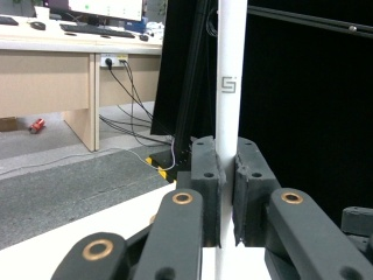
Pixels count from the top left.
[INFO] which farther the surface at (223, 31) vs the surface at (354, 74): surface at (354, 74)
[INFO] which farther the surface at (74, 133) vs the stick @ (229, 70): surface at (74, 133)
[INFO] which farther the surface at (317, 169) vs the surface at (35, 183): surface at (35, 183)
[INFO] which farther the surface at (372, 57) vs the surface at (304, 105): surface at (304, 105)
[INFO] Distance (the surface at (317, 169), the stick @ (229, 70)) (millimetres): 1224
